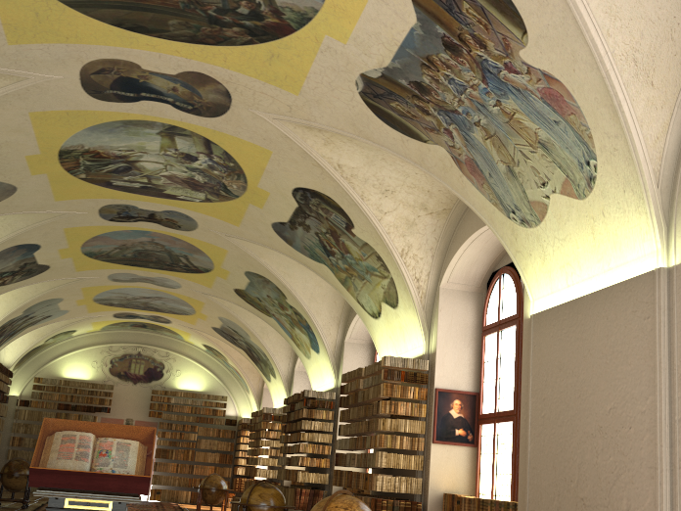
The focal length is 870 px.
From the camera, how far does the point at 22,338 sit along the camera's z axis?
36.5 metres

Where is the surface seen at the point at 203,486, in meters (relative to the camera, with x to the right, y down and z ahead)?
(-4.23, 7.09, 26.77)

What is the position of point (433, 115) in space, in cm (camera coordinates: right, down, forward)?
(127, -191, 1180)

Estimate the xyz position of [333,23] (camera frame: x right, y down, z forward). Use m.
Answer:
(-0.09, -2.97, 11.12)

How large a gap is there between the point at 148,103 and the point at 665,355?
9639 millimetres

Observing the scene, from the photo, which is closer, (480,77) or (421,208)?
(480,77)

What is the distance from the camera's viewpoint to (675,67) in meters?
8.86

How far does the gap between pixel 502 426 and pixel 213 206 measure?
857 cm

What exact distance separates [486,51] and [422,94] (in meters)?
1.70

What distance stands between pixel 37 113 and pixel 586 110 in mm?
9700

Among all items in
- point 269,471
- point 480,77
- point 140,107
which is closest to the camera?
point 480,77

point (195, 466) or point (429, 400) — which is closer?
point (429, 400)

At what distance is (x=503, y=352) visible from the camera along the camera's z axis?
15.3m

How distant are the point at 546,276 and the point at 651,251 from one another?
2400mm

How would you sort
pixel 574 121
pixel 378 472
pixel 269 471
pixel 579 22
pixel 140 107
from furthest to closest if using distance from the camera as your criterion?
pixel 269 471 → pixel 378 472 → pixel 140 107 → pixel 574 121 → pixel 579 22

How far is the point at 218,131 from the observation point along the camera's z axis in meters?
15.6

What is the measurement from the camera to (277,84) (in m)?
13.2

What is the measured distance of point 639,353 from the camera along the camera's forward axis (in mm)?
9285

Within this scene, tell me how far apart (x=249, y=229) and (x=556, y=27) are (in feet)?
41.4

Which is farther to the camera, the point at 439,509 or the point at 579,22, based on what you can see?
the point at 439,509

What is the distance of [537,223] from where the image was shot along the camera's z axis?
11.4 meters

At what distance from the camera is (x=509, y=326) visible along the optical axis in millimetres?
15103

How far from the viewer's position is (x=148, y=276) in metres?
28.6
